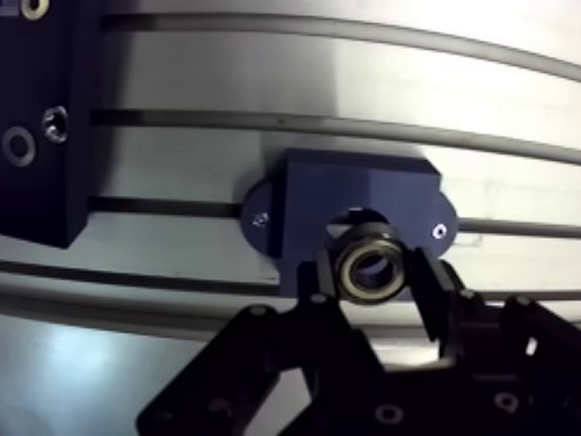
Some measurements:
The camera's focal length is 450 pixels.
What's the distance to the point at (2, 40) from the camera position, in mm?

189 mm

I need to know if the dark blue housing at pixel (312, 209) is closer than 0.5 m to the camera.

Yes

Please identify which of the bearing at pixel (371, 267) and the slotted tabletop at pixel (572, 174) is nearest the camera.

The bearing

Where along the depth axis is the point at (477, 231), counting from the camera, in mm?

250 mm

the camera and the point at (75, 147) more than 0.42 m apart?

No

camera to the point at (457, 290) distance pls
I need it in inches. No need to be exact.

5 in

